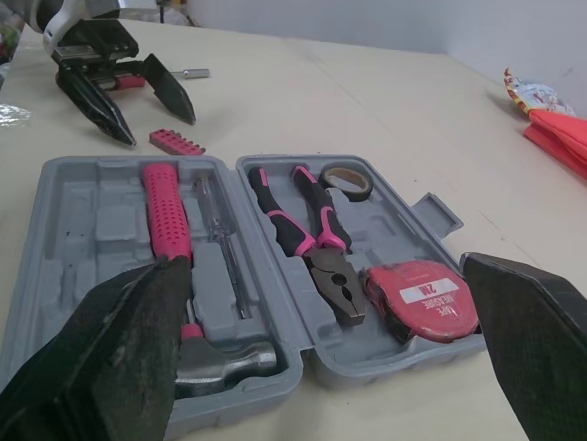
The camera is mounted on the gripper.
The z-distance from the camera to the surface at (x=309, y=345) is one hundred ninety-two millimetres.
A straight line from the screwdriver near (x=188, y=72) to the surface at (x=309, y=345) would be three hundred seventy-nine millimetres long.
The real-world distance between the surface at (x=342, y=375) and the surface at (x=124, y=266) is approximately one hundred thirty millimetres.
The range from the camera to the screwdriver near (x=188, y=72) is four hundred sixty-two millimetres.
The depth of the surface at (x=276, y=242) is two hundred fifty-three millimetres.
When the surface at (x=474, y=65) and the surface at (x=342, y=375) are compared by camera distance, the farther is the surface at (x=474, y=65).
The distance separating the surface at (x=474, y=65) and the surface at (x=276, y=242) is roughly seven hundred thirteen millimetres.
